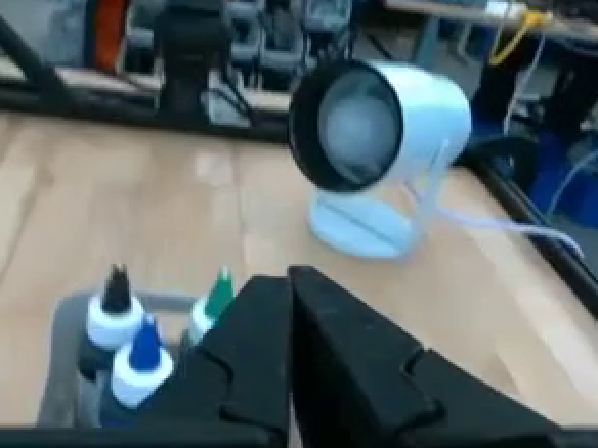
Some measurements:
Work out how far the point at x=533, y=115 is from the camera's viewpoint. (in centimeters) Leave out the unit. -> 282.0
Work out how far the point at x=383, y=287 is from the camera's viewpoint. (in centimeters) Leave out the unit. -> 57.3
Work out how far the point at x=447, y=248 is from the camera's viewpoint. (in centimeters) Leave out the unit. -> 65.5
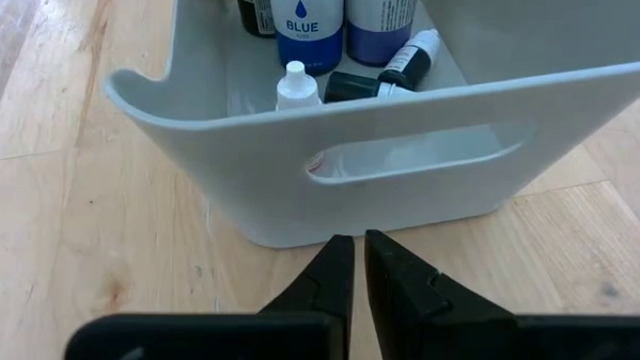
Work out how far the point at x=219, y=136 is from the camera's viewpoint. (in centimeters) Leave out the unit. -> 6.8
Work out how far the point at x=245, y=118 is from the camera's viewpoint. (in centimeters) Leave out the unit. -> 6.6
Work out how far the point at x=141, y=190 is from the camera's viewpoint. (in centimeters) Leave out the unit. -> 15.4
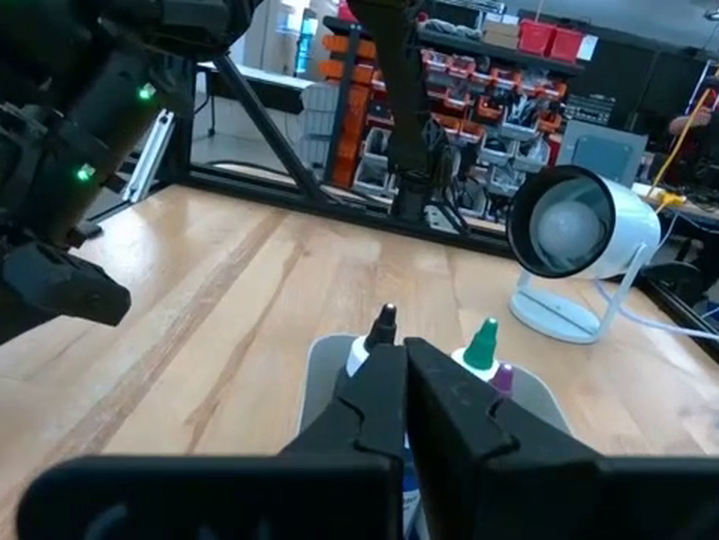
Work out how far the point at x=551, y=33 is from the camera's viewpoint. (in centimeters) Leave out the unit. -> 202.7
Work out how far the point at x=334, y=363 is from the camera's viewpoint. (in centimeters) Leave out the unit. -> 28.2
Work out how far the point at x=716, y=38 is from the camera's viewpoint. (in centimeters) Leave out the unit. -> 373.8
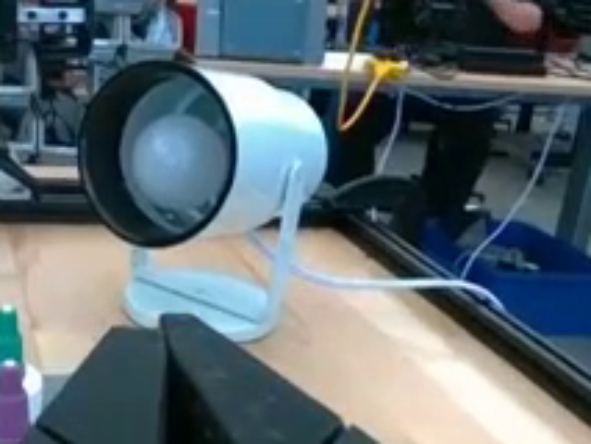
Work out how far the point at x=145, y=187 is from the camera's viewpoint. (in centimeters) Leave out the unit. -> 54.9
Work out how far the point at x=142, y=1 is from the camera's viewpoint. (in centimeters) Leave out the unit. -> 222.3
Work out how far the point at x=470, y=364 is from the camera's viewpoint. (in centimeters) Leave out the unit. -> 61.1
